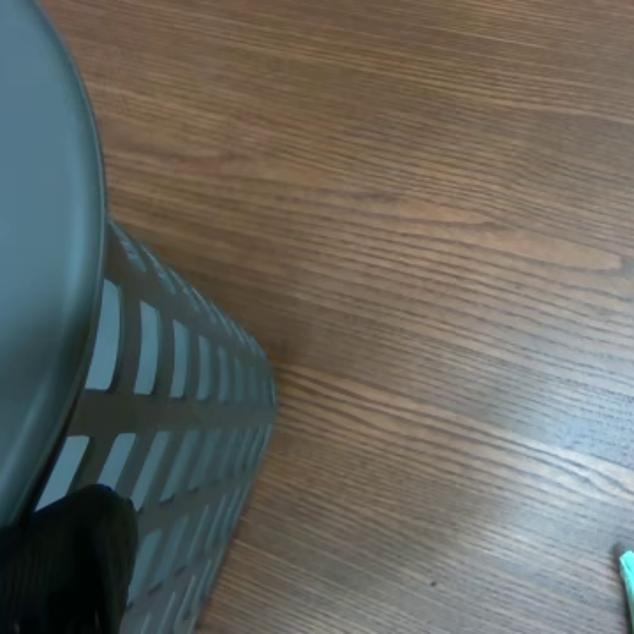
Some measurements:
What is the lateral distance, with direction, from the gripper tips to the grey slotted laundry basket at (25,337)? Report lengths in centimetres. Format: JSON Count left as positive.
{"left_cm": 5.4}

